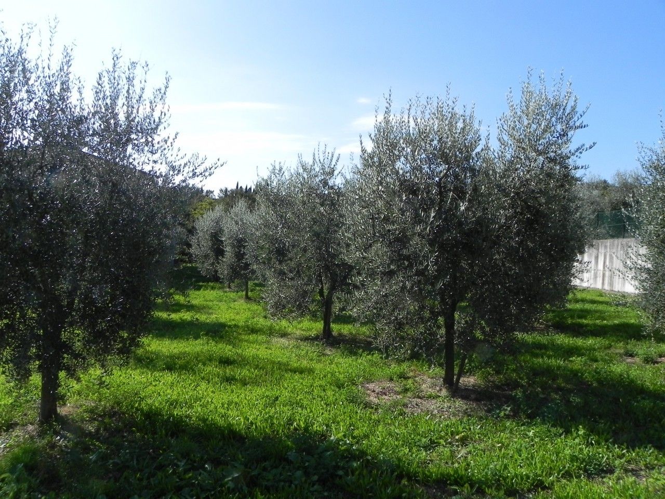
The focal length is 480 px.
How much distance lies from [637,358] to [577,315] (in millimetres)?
5196

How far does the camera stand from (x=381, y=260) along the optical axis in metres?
7.38

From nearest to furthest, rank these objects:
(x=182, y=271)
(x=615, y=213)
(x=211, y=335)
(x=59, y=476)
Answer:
(x=59, y=476)
(x=182, y=271)
(x=211, y=335)
(x=615, y=213)

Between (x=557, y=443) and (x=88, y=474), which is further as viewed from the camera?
(x=557, y=443)

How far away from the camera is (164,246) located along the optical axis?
233 inches

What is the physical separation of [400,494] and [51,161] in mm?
4965

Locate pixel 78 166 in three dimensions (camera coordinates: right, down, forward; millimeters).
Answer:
(-2830, -922, 5391)

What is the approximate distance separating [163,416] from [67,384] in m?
1.51

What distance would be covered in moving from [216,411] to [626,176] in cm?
4566

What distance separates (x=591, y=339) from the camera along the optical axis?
1218cm

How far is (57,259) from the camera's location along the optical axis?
5.03 m

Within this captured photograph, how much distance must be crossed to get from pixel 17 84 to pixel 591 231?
1804 centimetres

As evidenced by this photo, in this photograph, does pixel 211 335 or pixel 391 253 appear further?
pixel 211 335

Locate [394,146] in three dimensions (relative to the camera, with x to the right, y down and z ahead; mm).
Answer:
(986, -1652, 7758)

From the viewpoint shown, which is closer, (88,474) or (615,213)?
(88,474)

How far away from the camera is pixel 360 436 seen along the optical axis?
6.02 metres

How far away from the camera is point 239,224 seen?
2345 centimetres

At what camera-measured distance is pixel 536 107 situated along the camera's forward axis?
8.52 metres

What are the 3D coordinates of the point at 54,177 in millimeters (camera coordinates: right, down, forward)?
(-2915, -754, 5074)

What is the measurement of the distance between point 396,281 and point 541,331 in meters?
8.07

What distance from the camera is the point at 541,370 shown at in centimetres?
934

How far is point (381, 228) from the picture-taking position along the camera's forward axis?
7.48 m

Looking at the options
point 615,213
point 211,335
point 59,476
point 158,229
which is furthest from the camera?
point 615,213
